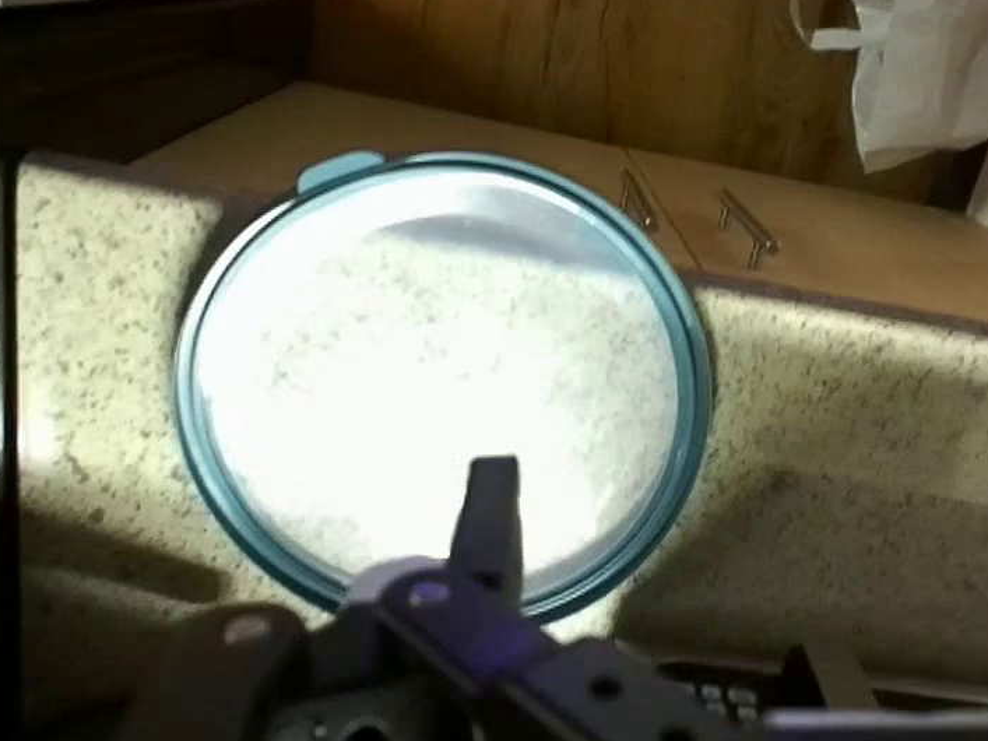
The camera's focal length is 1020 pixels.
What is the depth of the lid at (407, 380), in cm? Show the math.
Physical span ≈ 29.3 cm
Edge pixels: (178, 369), (708, 396)
Apparent span = √((708 - 178)² + (396 - 369)²) = 531 px
Distance = focal length × physical span / apparent span = 1020 × 29.3 / 531 = 56.3 cm
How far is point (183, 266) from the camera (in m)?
0.54
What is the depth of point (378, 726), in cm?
11.3
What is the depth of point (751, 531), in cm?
65.7
